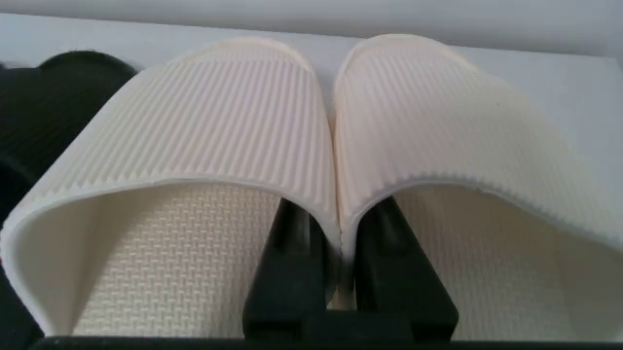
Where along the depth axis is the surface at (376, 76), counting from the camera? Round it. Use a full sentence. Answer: From the lens, the surface at (376, 76) is about 0.13 meters away.
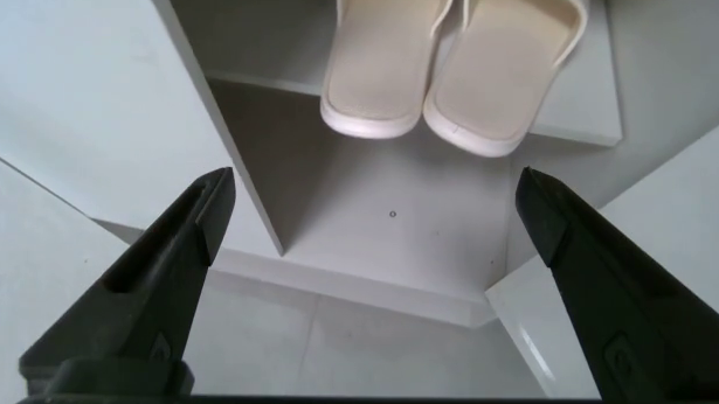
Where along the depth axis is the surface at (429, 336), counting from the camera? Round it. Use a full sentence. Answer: From the lens, the surface at (429, 336) is about 0.57 meters away.
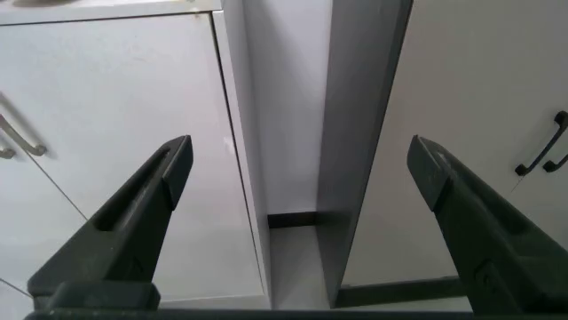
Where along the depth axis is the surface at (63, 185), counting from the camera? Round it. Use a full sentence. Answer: From the lens, the surface at (63, 185) is about 0.47 meters away.
